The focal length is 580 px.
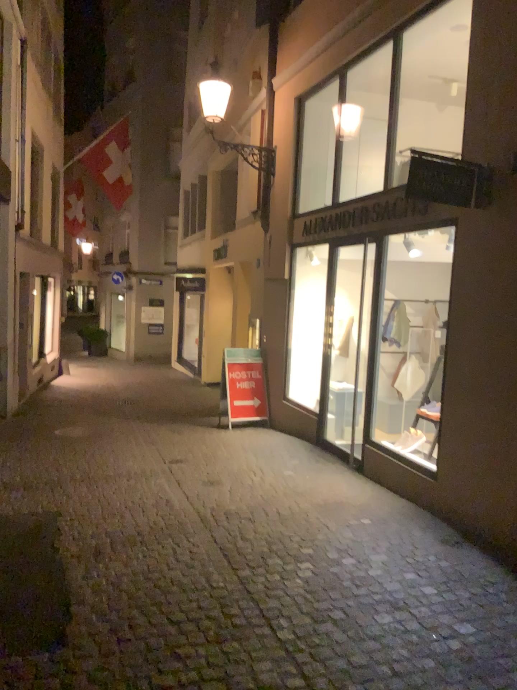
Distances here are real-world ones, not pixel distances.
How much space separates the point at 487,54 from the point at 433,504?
355 cm

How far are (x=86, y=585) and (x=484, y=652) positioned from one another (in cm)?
218

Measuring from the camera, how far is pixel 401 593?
339 centimetres

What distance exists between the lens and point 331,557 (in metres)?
3.90

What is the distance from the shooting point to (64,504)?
15.5 ft

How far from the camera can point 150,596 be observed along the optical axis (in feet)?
10.7

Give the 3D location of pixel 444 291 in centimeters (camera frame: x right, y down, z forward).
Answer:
(154, -38, 474)

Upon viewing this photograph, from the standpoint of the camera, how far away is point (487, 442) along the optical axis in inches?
169

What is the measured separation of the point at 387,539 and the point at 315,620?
136 centimetres

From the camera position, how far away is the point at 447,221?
477 centimetres

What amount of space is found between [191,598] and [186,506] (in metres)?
1.63

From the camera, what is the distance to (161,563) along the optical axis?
3.71 metres

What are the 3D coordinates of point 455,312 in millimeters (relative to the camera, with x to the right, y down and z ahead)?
(1567, -196, 4574)

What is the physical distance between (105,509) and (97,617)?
170 cm

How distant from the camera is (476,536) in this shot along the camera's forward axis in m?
4.27

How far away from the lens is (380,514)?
189 inches

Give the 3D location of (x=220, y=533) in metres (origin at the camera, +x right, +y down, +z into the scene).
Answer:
(-0.27, 1.46, 4.29)
